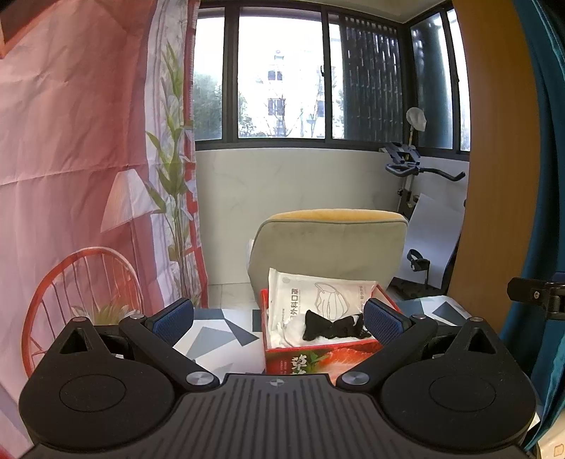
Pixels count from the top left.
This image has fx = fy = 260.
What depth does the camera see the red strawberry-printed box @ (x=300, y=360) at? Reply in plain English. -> The range from the camera to the red strawberry-printed box @ (x=300, y=360) is 0.410 m.
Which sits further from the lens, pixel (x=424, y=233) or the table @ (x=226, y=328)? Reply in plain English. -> In terms of distance to the camera, between the table @ (x=226, y=328) and pixel (x=424, y=233) the larger belongs to pixel (x=424, y=233).
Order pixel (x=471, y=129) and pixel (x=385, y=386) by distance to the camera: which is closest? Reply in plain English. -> In this photo, of pixel (x=471, y=129) and pixel (x=385, y=386), the one closer to the camera is pixel (x=385, y=386).
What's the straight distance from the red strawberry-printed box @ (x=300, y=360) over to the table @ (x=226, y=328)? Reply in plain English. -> Taking depth into account, the red strawberry-printed box @ (x=300, y=360) and the table @ (x=226, y=328) are 0.283 m apart.
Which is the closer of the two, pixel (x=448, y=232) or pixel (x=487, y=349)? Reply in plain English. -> Comparing pixel (x=448, y=232) with pixel (x=487, y=349), the nearer to the camera is pixel (x=487, y=349).
